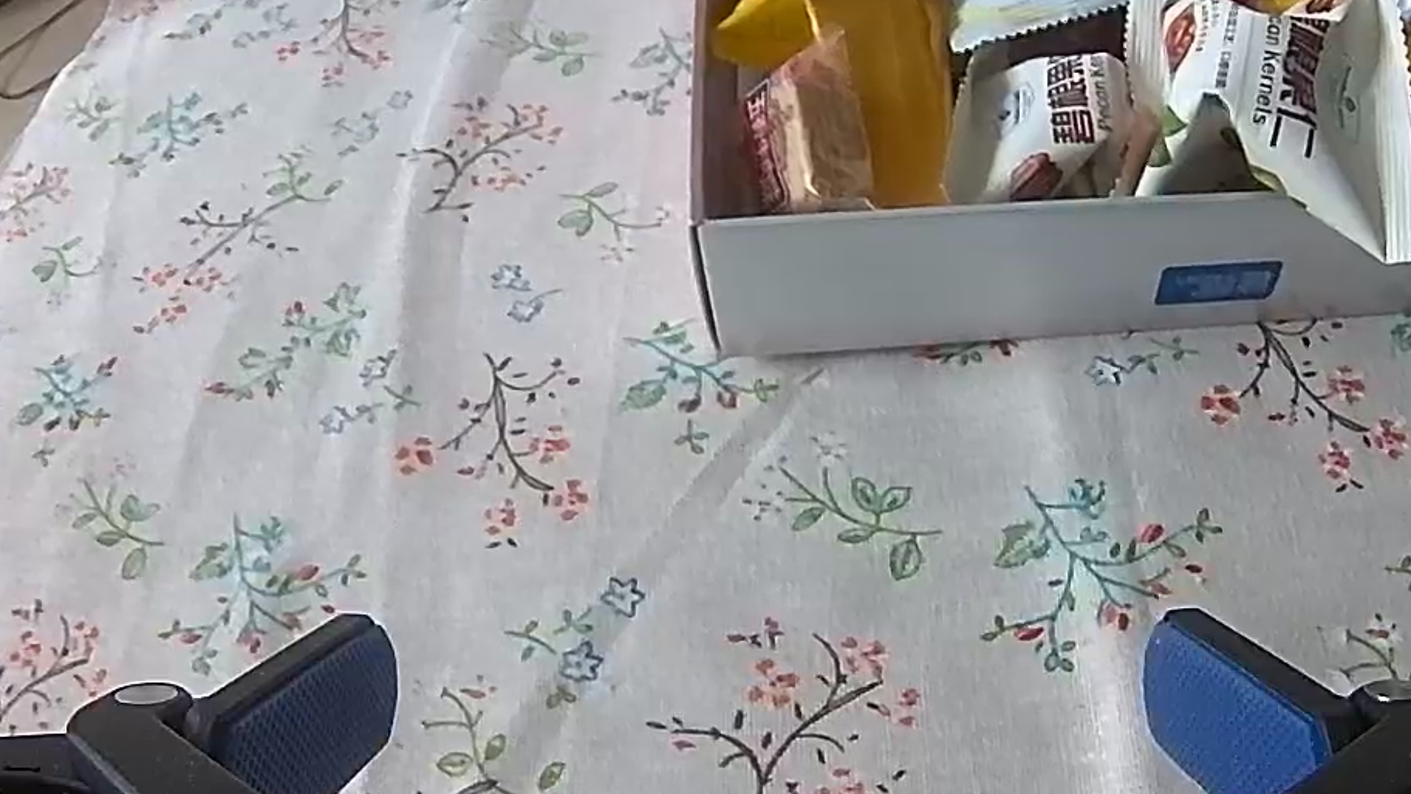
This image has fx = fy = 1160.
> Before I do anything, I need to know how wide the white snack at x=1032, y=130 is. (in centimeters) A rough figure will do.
4 centimeters.
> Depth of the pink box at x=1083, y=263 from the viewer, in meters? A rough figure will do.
0.26 meters.
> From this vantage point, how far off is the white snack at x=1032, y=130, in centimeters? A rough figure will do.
27 centimeters.
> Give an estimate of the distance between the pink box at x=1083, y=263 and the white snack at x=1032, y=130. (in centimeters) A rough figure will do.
3 centimeters.
